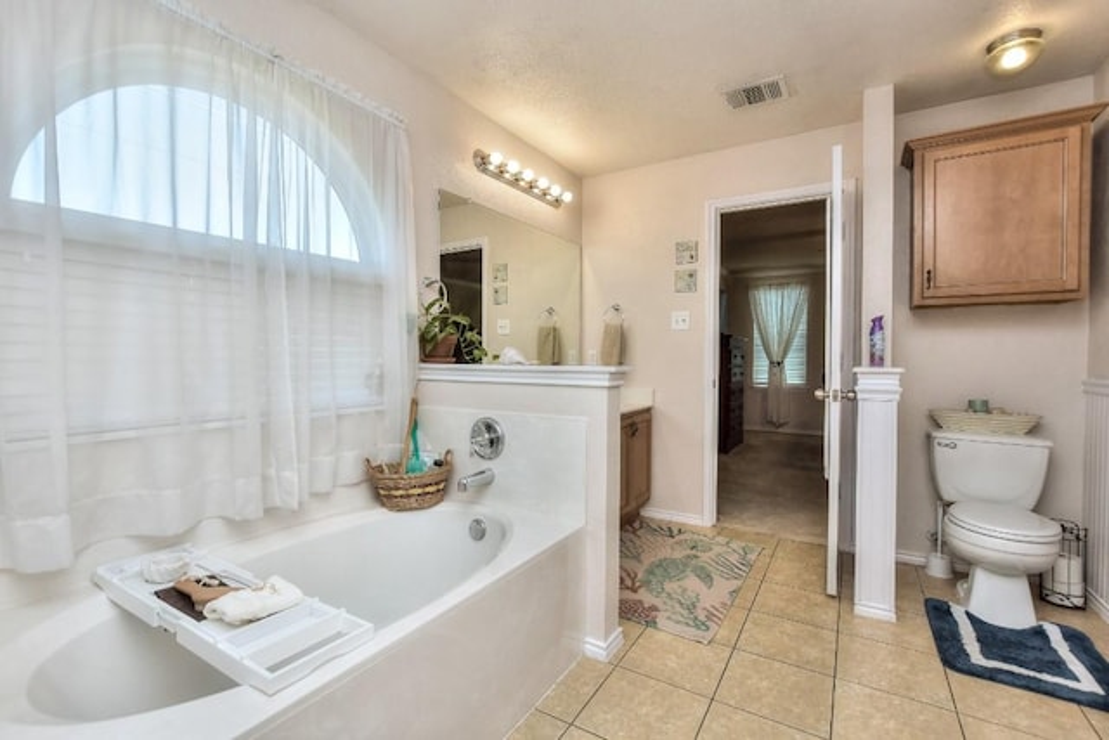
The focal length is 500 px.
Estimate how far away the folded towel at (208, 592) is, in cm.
114.6
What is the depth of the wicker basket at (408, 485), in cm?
194.2
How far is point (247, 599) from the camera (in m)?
1.056
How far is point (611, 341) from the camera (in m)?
3.398
